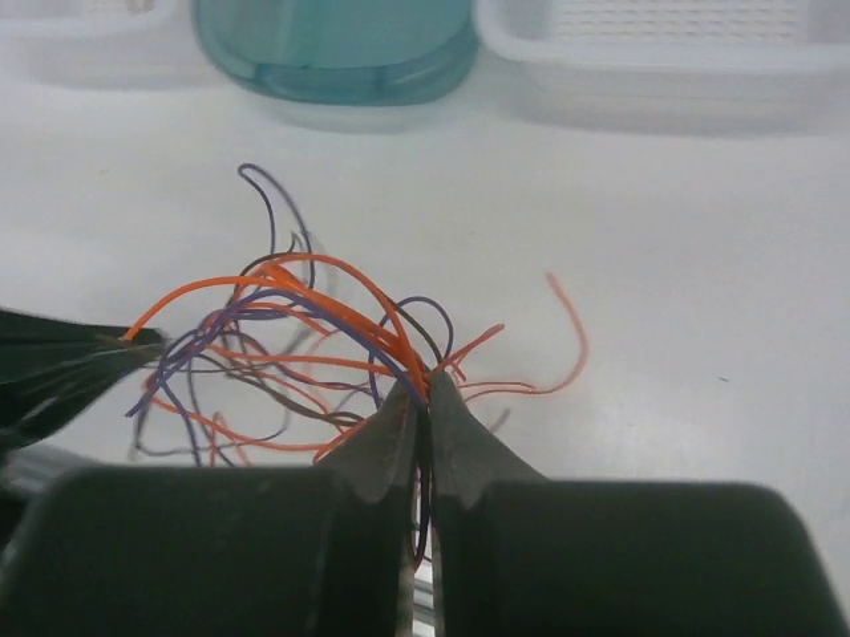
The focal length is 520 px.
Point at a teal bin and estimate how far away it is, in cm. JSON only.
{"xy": [320, 52], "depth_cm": 48.9}
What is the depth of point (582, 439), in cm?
39.2
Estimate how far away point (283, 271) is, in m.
0.465
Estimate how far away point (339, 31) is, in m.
0.490
